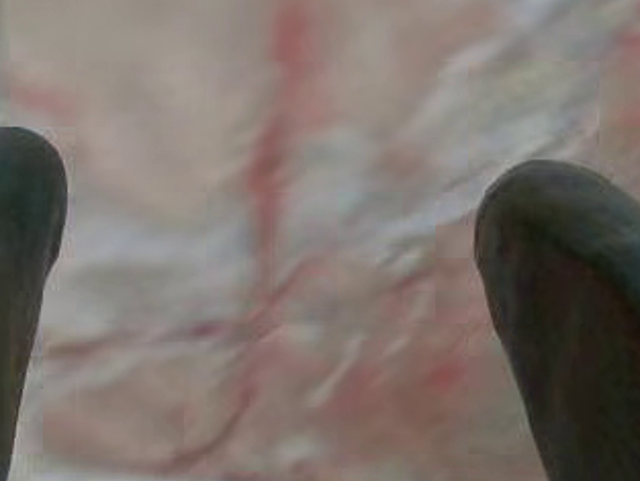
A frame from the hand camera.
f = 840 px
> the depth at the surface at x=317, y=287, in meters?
Roughly 0.499m from the viewpoint.
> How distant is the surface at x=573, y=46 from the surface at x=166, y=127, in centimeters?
About 19.8cm apart.
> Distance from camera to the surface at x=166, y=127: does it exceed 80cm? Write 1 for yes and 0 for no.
0
